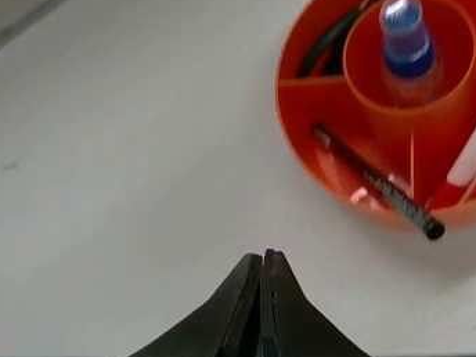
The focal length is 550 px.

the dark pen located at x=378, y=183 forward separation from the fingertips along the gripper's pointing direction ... 10.2 centimetres
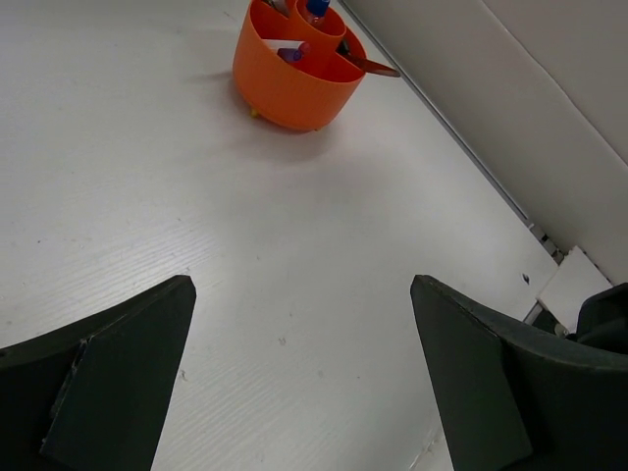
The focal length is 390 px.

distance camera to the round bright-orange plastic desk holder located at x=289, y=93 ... 41.2 centimetres
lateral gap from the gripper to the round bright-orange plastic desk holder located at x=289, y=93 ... 2.2 centimetres left
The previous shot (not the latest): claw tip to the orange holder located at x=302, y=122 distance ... 18.0 centimetres
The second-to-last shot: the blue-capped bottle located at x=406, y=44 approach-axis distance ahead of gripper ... 11.2 centimetres
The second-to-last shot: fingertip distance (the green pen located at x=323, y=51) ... 18.4 centimetres
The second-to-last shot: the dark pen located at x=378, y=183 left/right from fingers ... 5.4 centimetres right
